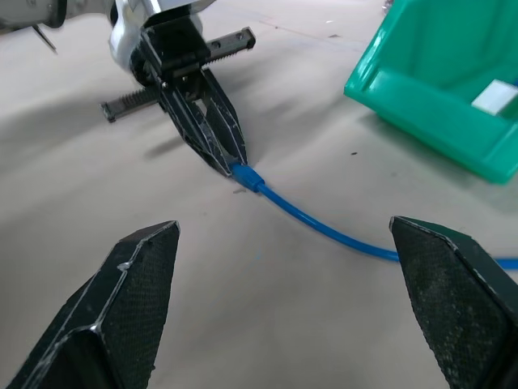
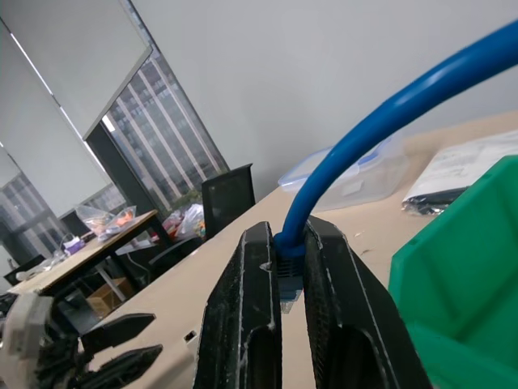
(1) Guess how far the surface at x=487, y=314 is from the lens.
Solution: 20.0 cm
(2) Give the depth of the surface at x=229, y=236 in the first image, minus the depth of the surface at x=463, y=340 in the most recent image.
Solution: -3.0 cm
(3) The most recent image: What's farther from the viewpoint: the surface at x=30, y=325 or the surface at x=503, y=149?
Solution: the surface at x=503, y=149
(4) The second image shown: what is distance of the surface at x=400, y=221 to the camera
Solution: 39.2 cm
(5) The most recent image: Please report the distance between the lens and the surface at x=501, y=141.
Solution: 37.4 cm
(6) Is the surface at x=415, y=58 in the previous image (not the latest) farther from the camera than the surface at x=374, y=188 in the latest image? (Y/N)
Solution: N
